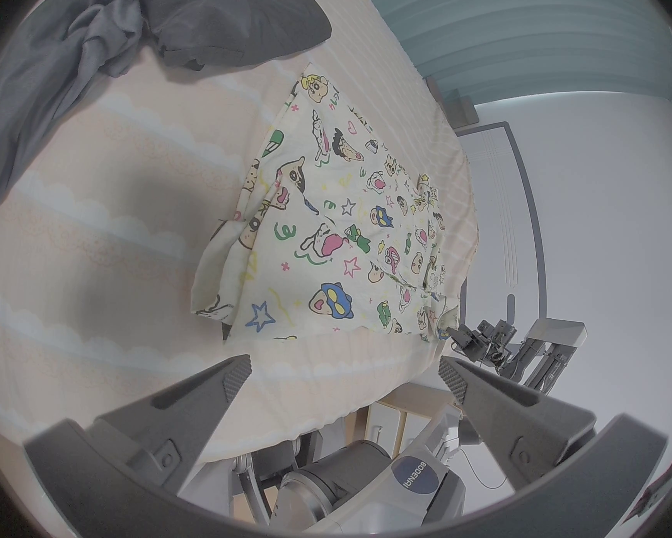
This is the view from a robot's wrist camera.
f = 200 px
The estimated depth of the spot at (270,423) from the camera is sixteen centimetres.
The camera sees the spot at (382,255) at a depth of thirty-two centimetres.
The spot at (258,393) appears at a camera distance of sixteen centimetres.
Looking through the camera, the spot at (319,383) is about twenty-one centimetres away.
